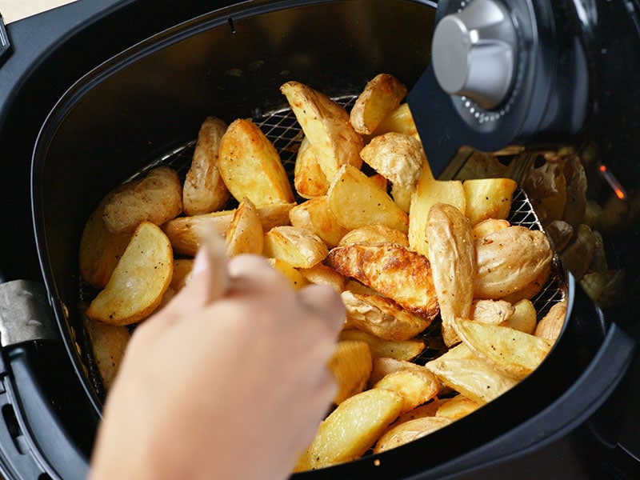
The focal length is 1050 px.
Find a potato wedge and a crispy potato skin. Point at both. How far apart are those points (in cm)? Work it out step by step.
Potato wedge: at (450, 266), depth ~ 47.9 cm
Crispy potato skin: at (390, 274), depth ~ 49.0 cm
Gap in the image plane ~ 2.7 cm
Depth gap = 49.0 - 47.9 = 1.1 cm
Straight-line distance = sqrt(gap in the image plane**2 + depth gap**2) = sqrt(2.7**2 + 1.1**2) = 2.9 cm
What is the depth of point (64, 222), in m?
0.528
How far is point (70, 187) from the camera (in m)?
0.530
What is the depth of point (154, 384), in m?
0.301
